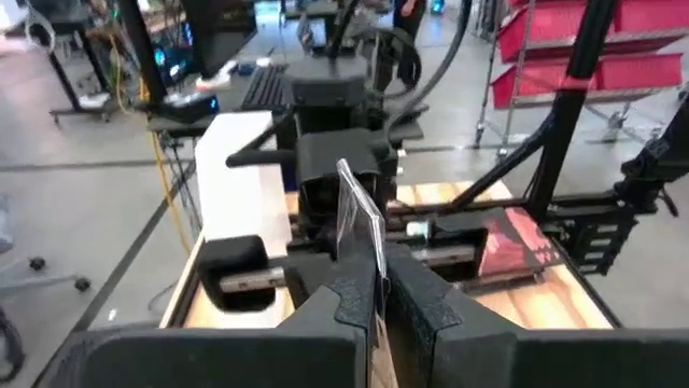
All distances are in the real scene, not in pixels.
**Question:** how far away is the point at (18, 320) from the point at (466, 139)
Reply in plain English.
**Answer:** Somewhere around 2.98 m.

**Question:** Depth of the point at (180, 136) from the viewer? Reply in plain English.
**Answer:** About 1.00 m.

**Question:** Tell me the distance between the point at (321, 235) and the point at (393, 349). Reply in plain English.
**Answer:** That's roughly 0.15 m.

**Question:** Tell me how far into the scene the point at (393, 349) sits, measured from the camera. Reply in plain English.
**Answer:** 0.09 m from the camera.

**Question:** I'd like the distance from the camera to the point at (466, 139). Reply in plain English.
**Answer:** The point at (466, 139) sits about 2.85 m away.

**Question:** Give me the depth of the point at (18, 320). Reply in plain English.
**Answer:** I'd estimate 1.60 m.

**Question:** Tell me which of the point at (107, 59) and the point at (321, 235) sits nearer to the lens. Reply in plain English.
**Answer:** I'd say the point at (321, 235).

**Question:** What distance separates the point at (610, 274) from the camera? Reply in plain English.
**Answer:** 1.77 m or so.

